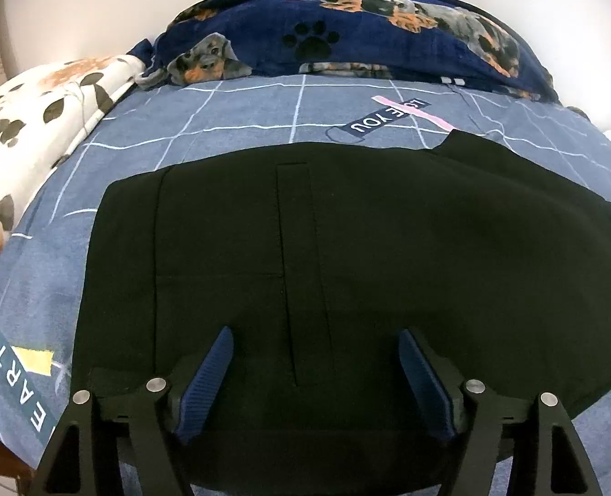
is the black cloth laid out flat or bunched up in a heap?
It's laid out mostly flat on the bed.
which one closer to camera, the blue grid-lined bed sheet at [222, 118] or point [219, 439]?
point [219, 439]
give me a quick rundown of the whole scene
A black piece of cloth, likely a garment, is spread over a blue sheet with white lines. Behind it is a navy fabric with animal prints, and a pale patterned fabric sits at the left. Two dark gripper fingers with blue pads reach in from the bottom.
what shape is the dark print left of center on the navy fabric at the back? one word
Paw
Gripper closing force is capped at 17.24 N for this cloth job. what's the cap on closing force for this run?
17.24 N
